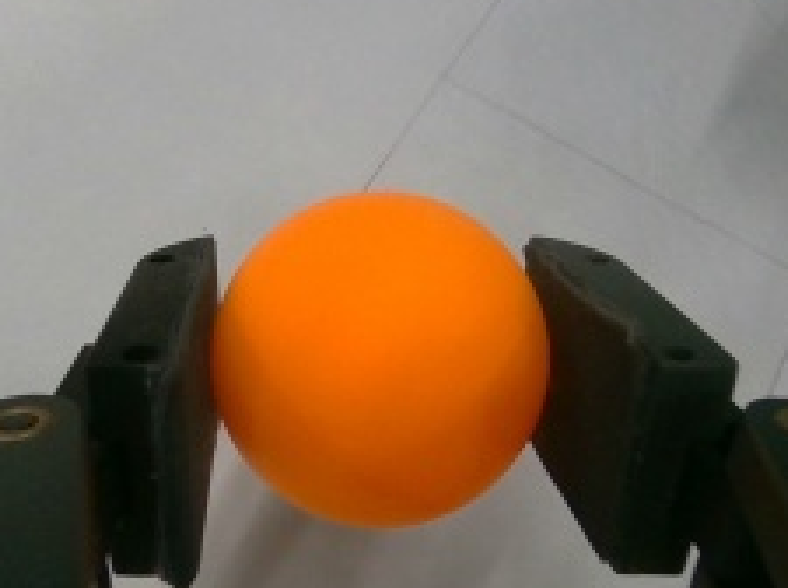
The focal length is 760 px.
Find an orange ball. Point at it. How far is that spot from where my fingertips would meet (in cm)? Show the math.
Where the fingertips would meet: at (354, 334), depth ≈ 10.8 cm
Orange ball: at (379, 337), depth ≈ 7.9 cm
Ahead = object depth - fingertip depth = 7.9 - 10.8 = -2.9 cm
Right of the fingertips ≈ 0.1 cm
Down from the fingertips ≈ 0.2 cm
Total distance = √(ahead² + right² + down²) = √((-2.9)² + 0.1² + 0.2²) = 2.9 cm
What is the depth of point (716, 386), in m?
0.08
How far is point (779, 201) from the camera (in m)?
0.17
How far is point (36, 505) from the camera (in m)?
0.07
